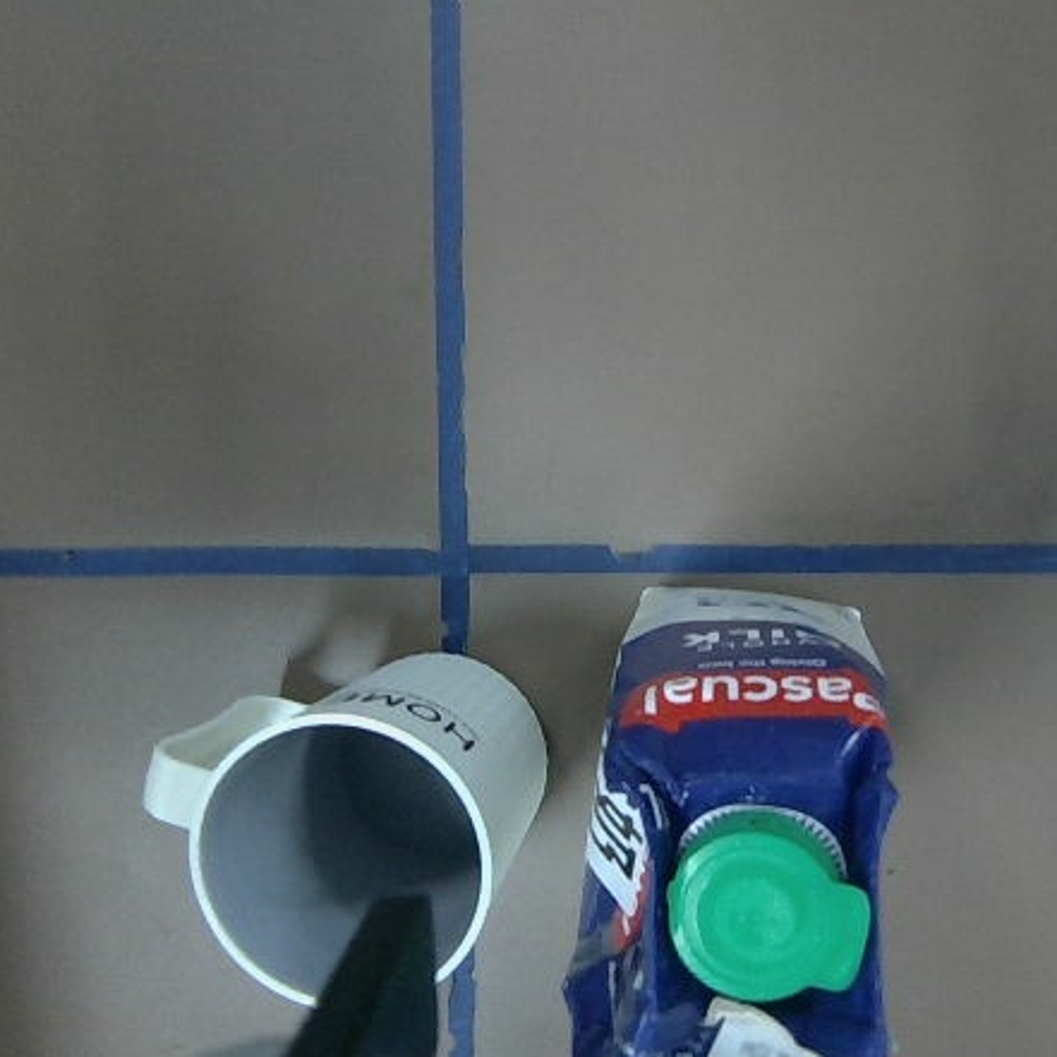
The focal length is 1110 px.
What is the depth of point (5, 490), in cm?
39.1
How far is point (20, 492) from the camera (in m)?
0.39
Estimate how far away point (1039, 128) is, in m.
0.36
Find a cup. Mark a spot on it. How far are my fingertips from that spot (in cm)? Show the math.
Where the fingertips would meet: pixel (767, 919), depth ≈ 16.0 cm
Cup: pixel (399, 784), depth ≈ 39.0 cm
Ahead = object depth − fingertip depth = 39.0 − 16.0 = 23.0 cm
Right of the fingertips ≈ -11.4 cm
Down from the fingertips ≈ 3.9 cm
Straight-line distance = √(ahead² + right² + down²) = √(23.0² + (-11.4)² + 3.9²) = 26.0 cm
